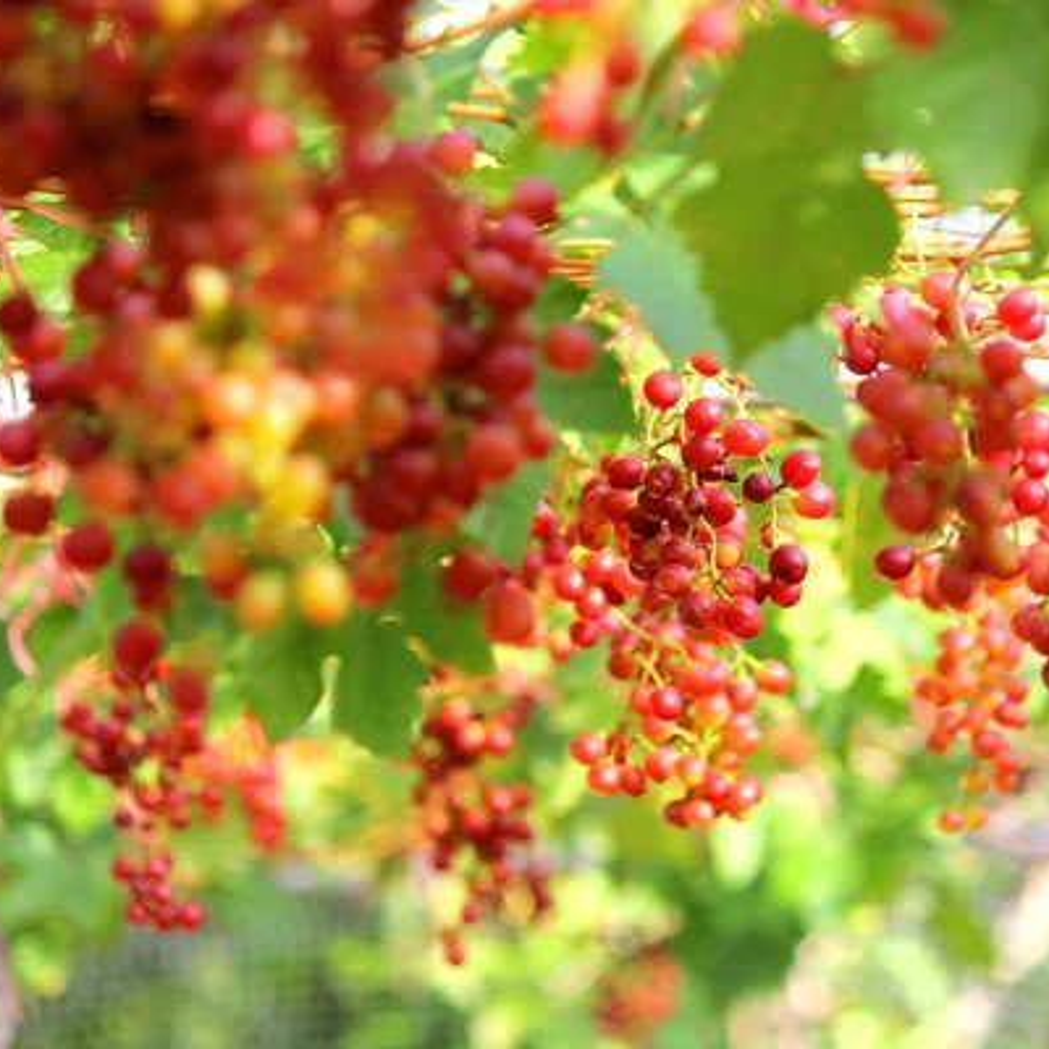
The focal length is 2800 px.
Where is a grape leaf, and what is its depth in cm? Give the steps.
Pixel: (785, 190)
Edge pixels: (769, 342), (798, 24)
Span in the image = sqrt((798 - 769)**2 + (342 - 24)**2) = 319 px
Physical span ~ 9.8 cm
Depth = focal length * physical span / span in the image = 2800 * 9.8 / 319 = 86.0 cm
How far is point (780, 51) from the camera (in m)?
0.823
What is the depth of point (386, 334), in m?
0.730
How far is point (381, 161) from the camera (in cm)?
76.3
